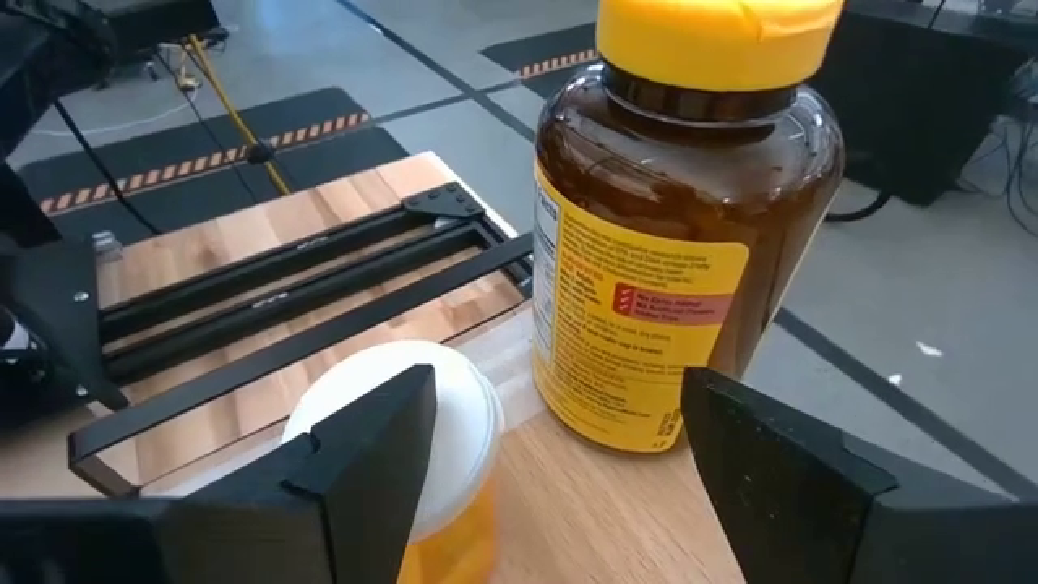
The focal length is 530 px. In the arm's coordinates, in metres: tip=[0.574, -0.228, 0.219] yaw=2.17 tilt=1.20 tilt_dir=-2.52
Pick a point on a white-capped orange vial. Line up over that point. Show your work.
White-capped orange vial: pixel (461, 446)
Spot straight below the gripper: (560, 537)
Offset right in the picture ≈ -0.021 m
Offset up in the picture ≈ -0.013 m (measured parallel to the ground, though from here the point appears above the landing spot)
Picture right, in the arm's axes = (cos(yaw), sin(yaw)) = (cos(2.17), sin(2.17)) = (-0.564, 0.826)
Picture up, in the arm's axes = (-sin(yaw), cos(yaw)) = (-0.826, -0.564)
Move = offset right * picture right + offset up * picture up = -0.021 * (-0.564, 0.826) + (-0.013) * (-0.826, -0.564) = (0.023, -0.010) m
New position = tip + move = (0.574, -0.228) + (0.023, -0.010) = (0.597, -0.238) m
Distance to move = sqrt(0.023^2 + (-0.010)^2) = 0.025 m
Lined up before moving (within 0.02 m)? 0.025 >= 0.02, so no
